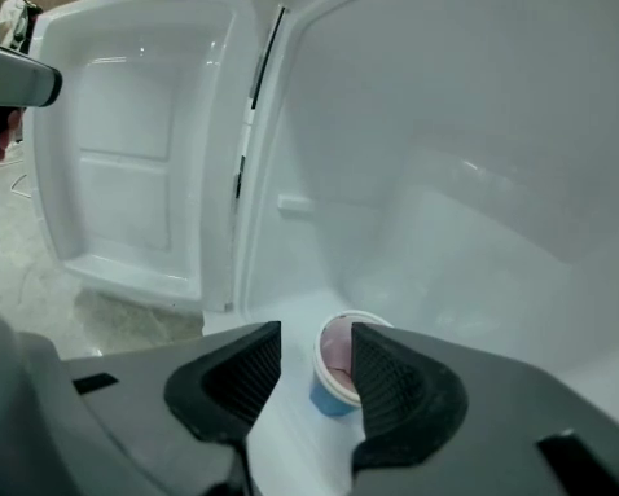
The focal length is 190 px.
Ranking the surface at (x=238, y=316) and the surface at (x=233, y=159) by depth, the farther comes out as the surface at (x=238, y=316).
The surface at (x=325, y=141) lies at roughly 151mm from the camera.
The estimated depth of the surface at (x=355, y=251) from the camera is 242mm.
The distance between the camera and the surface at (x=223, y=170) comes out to 153mm.
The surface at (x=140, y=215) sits 192mm from the camera.
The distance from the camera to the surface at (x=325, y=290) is 268mm.
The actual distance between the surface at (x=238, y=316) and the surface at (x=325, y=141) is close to 235mm.
